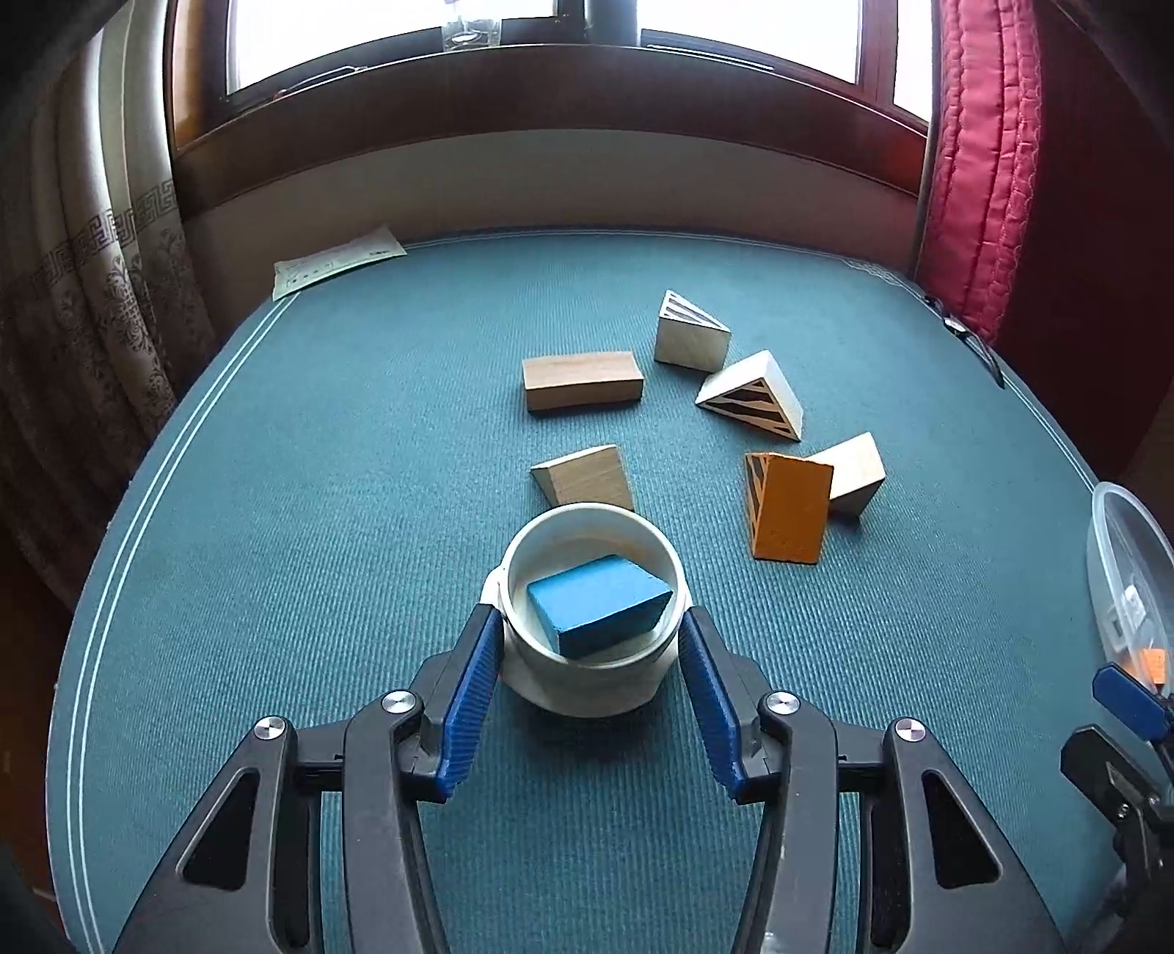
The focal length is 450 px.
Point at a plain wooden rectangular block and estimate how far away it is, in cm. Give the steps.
Pixel: (584, 380)
Endpoints: (523, 386), (642, 375)
Span in the image = sqrt((642 - 523)^2 + (386 - 375)^2) = 120 px
Physical span ≈ 6.0 cm
Depth = focal length * physical span / span in the image = 450 * 6.0 / 120 = 22.5 cm
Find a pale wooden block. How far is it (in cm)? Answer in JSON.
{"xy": [859, 470], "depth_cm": 17.3}
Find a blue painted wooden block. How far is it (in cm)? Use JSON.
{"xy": [599, 602], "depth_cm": 11.0}
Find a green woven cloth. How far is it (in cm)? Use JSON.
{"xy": [294, 514], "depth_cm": 17.3}
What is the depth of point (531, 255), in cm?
37.6
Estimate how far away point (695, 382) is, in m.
0.24
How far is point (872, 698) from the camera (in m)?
0.13
